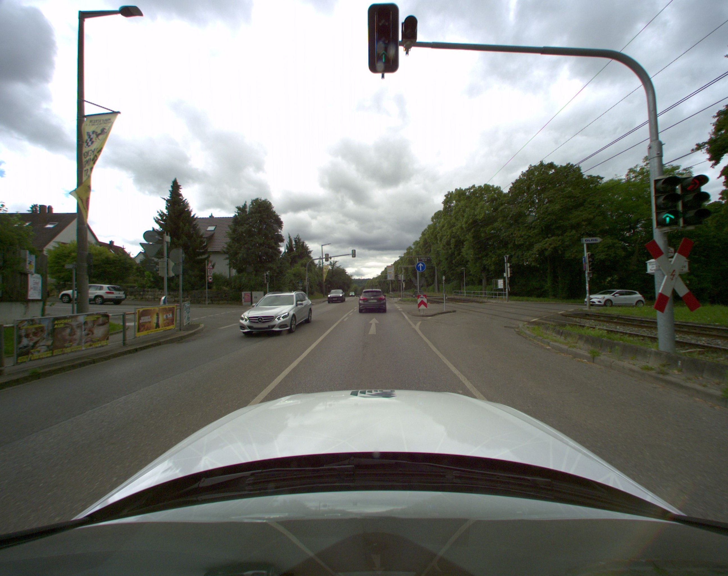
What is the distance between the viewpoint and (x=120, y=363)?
6422 millimetres

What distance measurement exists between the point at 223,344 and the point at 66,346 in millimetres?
3308

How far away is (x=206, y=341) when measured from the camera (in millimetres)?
8941

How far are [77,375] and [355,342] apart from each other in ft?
19.6

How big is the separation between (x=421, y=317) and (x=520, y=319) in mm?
4658

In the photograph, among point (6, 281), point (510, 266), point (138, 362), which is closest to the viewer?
point (138, 362)

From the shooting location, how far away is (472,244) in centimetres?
3371

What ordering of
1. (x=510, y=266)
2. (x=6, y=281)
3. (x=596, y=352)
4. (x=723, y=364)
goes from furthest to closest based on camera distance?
(x=510, y=266) > (x=6, y=281) > (x=596, y=352) > (x=723, y=364)

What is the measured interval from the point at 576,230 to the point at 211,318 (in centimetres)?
2976

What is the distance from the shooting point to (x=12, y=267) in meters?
8.90

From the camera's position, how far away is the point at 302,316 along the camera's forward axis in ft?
38.0

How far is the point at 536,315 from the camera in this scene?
551 inches

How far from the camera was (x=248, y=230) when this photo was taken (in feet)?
98.3

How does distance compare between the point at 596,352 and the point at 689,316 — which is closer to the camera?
the point at 596,352

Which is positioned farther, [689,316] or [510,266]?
[510,266]

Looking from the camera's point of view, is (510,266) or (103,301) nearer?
(103,301)

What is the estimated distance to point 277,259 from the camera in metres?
33.1

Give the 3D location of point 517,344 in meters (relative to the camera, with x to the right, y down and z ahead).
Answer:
(3.85, 1.49, 7.05)

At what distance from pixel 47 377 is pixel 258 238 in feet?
84.0

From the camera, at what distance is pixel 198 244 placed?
93.4 feet

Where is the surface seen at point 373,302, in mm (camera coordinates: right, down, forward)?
(283, 937, 16410)

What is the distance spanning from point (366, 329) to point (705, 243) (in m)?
40.0

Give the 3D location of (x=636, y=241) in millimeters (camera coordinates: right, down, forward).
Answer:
(28303, -4728, 28876)
